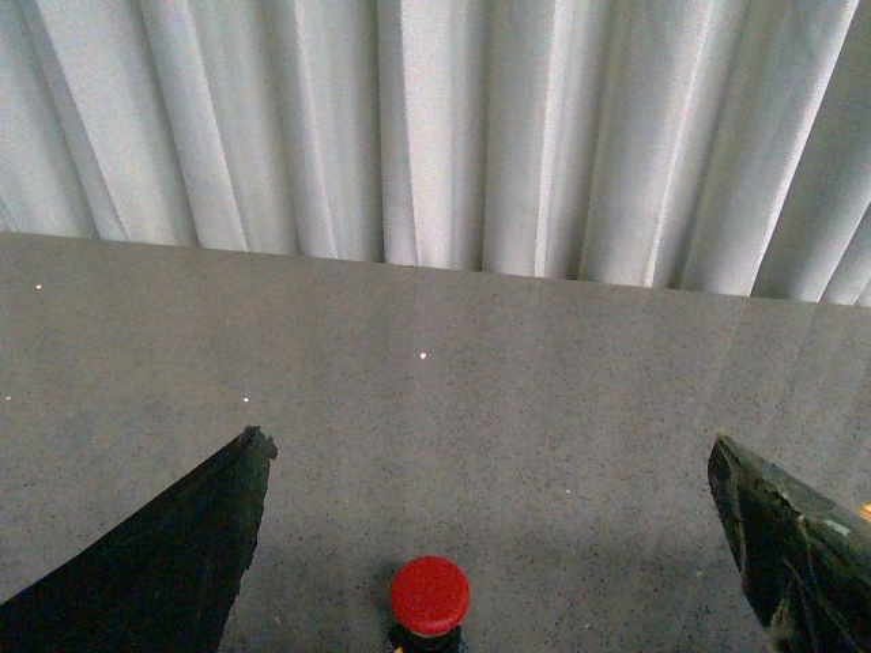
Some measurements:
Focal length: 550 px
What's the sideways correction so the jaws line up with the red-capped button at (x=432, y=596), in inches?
0.4 inches left
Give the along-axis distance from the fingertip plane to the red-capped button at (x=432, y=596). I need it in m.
0.079 meters
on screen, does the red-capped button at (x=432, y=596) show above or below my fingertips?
below
